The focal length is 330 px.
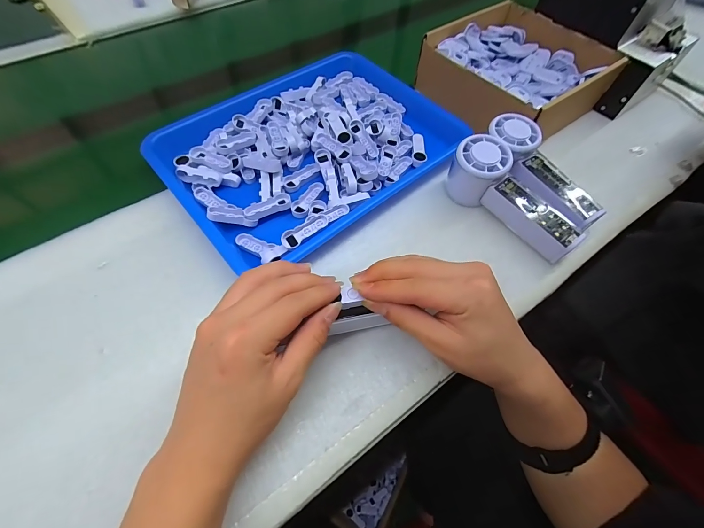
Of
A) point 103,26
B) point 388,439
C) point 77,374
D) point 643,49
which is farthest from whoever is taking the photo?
point 388,439

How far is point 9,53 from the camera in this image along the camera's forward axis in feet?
1.69

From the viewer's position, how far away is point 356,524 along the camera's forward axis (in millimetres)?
703

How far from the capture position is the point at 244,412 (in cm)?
18.9

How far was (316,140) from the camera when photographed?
39.4 centimetres

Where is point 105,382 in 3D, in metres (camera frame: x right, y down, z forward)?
(-0.206, 0.099, 0.272)

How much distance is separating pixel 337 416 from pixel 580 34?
576 millimetres

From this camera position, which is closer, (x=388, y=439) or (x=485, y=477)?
(x=485, y=477)

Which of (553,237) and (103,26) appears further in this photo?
(103,26)

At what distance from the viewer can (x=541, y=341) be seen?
0.57m

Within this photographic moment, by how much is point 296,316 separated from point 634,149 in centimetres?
51.2

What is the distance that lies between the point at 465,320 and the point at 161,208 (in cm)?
32.5

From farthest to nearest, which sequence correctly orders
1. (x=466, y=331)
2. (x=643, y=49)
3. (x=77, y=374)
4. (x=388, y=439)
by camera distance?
(x=388, y=439) → (x=643, y=49) → (x=77, y=374) → (x=466, y=331)

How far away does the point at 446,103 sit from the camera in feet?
1.51

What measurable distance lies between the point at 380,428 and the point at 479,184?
0.26 meters

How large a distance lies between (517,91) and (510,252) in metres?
0.22

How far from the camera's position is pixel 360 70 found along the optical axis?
0.48 m

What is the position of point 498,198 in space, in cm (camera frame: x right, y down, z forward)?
(15.5, -6.9, 34.3)

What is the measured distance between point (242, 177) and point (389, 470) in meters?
0.73

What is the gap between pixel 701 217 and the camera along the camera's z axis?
0.55m

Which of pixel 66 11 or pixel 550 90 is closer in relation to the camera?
pixel 550 90

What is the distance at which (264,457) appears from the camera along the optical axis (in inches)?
9.59

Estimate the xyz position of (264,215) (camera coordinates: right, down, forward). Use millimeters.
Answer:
(-93, -52, 347)
